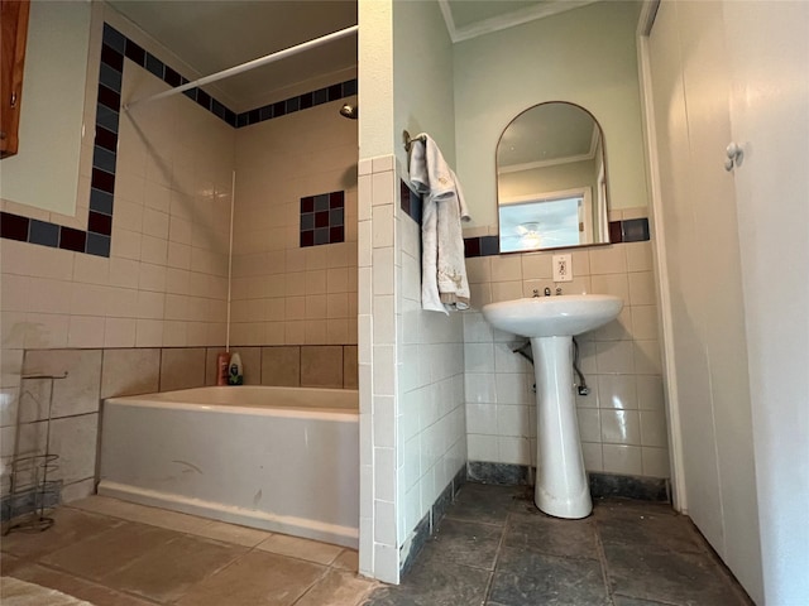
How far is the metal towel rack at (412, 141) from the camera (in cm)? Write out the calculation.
Edge pixels: (402, 138), (426, 138)
Actual span ≈ 8.6 cm
Span in the image = 426 - 402 = 24 px
Focal length ≈ 370 px
Distance from the camera = focal length · actual span / span in the image = 370 · 8.6 / 24 = 132.6 cm
